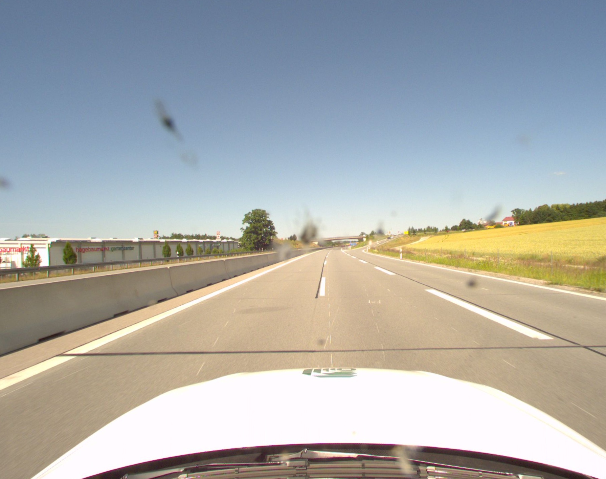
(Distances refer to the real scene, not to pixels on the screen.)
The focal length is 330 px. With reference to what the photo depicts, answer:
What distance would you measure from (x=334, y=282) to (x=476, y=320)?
7428 millimetres

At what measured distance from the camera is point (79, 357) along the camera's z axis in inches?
191

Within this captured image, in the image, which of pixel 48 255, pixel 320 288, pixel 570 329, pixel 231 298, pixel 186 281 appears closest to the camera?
pixel 570 329

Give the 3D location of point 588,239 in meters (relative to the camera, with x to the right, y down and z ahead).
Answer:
(44.84, 0.02, 48.52)

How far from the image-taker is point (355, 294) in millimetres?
10017

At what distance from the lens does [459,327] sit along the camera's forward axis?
19.0 feet

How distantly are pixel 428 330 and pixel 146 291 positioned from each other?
7.88m

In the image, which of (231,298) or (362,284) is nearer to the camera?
(231,298)

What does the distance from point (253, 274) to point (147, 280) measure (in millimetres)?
9075

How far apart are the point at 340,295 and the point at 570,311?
571cm

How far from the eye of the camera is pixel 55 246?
3081 inches

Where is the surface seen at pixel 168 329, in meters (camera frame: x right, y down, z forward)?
(-2.49, 1.67, 6.30)

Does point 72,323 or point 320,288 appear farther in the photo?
point 320,288

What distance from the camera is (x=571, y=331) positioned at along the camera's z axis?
5.24 m

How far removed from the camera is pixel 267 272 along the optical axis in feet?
65.8

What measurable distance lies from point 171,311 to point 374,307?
4.92 m

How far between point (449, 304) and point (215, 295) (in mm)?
7045

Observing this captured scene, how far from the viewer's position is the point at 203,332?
5.99 m

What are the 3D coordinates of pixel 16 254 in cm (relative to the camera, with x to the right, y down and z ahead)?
(-6330, 322, 7757)

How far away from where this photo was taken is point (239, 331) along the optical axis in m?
5.96

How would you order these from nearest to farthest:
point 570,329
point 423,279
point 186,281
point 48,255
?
point 570,329, point 186,281, point 423,279, point 48,255

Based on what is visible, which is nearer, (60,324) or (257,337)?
(257,337)

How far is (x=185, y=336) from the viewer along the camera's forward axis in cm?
574
